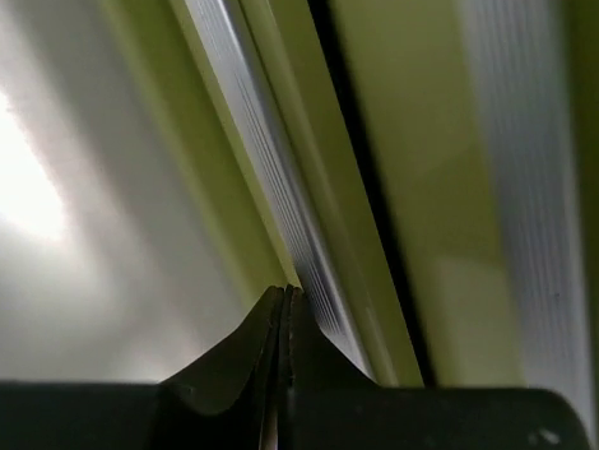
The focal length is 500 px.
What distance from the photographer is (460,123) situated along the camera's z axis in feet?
0.263

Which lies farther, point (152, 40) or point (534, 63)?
point (152, 40)

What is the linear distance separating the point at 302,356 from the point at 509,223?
0.140ft

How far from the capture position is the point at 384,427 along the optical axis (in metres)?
0.031

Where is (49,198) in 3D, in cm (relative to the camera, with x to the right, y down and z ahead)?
(-7.8, -0.8, 15.6)

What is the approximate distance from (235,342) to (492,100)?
6.4 cm

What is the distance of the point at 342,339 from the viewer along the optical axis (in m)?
0.136

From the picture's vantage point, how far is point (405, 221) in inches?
4.30

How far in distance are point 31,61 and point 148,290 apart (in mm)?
82

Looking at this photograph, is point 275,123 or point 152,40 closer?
point 275,123

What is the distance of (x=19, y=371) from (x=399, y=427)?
171 mm

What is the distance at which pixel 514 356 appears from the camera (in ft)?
0.329

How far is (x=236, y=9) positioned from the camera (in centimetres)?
10.0

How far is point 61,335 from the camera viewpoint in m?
0.169

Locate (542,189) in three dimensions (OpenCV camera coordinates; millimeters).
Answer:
(35, -5, 71)

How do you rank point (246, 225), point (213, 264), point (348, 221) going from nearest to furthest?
point (348, 221) → point (246, 225) → point (213, 264)

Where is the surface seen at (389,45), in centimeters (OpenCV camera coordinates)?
(1.5, -3.0, 8.6)

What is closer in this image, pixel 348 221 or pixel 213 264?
pixel 348 221

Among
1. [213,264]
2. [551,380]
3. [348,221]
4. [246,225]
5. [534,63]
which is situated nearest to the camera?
[534,63]

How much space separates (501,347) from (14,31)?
150 millimetres

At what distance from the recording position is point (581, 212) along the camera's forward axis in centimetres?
6.9

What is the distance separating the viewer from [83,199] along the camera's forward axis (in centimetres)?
16.1

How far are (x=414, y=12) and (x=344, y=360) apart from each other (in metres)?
0.059
